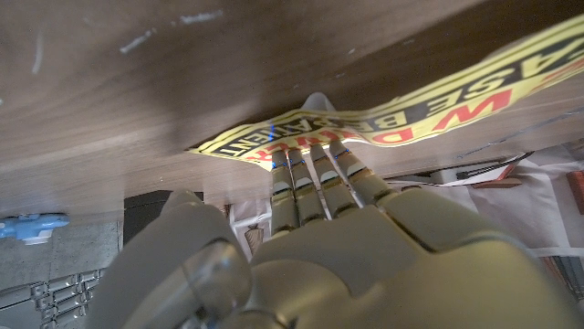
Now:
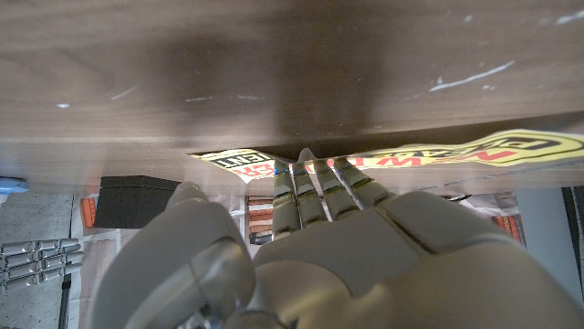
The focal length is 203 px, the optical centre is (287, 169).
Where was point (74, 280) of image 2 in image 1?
hidden
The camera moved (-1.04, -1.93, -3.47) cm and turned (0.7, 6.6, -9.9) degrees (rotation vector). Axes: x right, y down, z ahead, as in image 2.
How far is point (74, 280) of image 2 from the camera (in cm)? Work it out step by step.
Same point in image 1: hidden, so can't triangulate
Depth ≈ 76.7 cm
